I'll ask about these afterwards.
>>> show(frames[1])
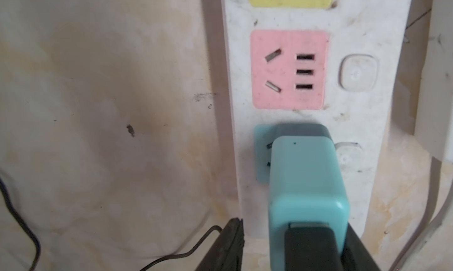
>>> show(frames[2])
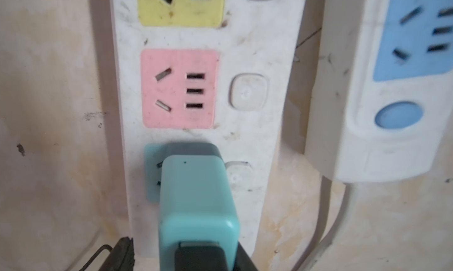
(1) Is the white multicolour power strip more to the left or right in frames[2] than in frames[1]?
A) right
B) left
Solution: B)
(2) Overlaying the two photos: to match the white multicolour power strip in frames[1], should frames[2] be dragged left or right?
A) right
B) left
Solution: A)
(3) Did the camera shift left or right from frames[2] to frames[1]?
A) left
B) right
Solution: A)
